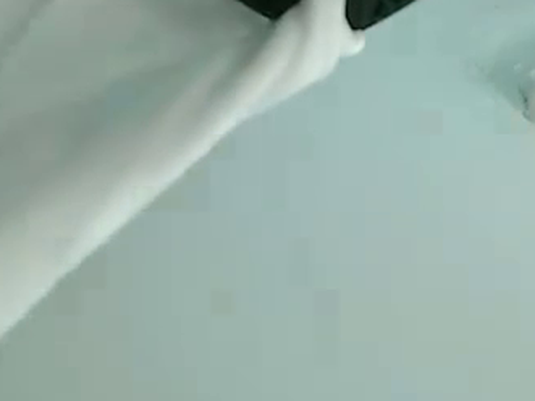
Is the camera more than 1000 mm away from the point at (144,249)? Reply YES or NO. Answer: NO
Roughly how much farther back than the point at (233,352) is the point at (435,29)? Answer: 132 mm
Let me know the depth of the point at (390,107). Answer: 626 mm
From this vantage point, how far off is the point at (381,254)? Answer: 567 mm
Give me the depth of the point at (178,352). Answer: 531 mm
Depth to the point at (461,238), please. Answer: 568 mm
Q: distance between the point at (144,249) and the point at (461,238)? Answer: 246 mm
